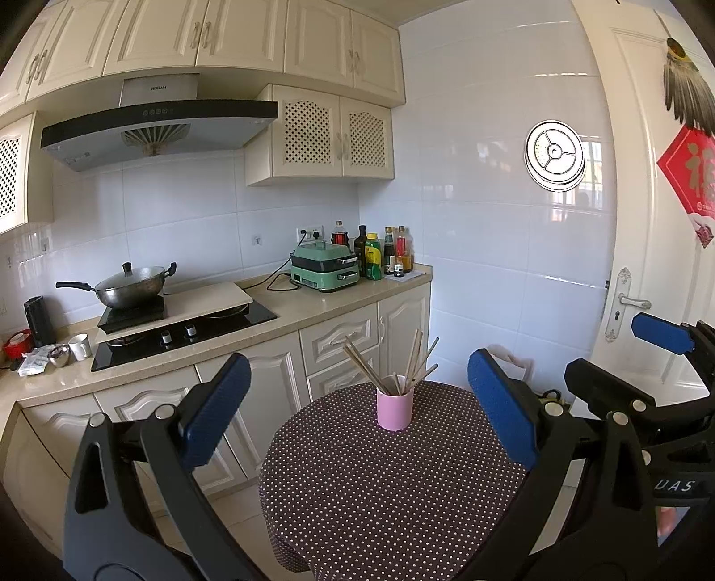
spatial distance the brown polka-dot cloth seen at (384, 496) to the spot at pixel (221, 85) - 1400 millimeters
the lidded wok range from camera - 698 millimeters
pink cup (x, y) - (394, 409)
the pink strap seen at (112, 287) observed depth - Not in the image
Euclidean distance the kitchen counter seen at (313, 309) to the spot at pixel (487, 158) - 1013 millimeters
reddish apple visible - No
